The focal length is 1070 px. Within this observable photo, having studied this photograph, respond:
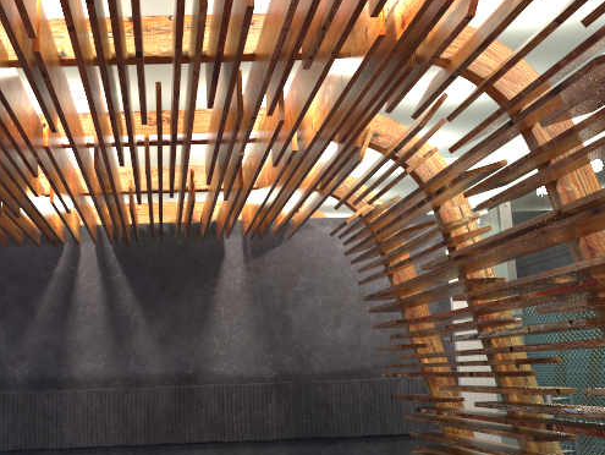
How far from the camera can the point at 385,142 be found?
6.08 m

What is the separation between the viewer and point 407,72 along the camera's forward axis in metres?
4.14

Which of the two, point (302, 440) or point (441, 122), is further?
point (302, 440)

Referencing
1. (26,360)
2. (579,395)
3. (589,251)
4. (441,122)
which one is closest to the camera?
(589,251)

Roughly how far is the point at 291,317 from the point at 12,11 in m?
6.13

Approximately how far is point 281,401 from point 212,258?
130cm

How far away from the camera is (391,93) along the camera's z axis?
4.45 m

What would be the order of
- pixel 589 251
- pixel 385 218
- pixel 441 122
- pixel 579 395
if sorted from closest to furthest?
1. pixel 589 251
2. pixel 441 122
3. pixel 385 218
4. pixel 579 395

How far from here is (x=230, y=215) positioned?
770 cm

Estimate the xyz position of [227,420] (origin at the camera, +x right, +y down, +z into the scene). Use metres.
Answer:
(-0.62, 1.56, 9.01)

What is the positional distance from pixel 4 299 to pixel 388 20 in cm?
598

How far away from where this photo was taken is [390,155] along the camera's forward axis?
552 cm

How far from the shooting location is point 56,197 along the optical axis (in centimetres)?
689

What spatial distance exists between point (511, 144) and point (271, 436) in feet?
10.0

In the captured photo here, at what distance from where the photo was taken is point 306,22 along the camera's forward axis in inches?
136

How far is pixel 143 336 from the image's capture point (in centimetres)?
902

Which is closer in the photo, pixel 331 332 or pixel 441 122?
pixel 441 122

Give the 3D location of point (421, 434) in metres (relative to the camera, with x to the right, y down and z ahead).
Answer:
(0.78, 1.37, 7.56)

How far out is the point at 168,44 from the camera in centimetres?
430

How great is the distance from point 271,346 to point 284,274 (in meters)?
0.60

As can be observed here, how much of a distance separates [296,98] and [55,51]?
1.17 m

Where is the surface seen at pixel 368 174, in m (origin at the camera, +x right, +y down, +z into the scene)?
(0.37, -0.30, 6.06)

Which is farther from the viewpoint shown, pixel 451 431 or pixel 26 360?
pixel 26 360
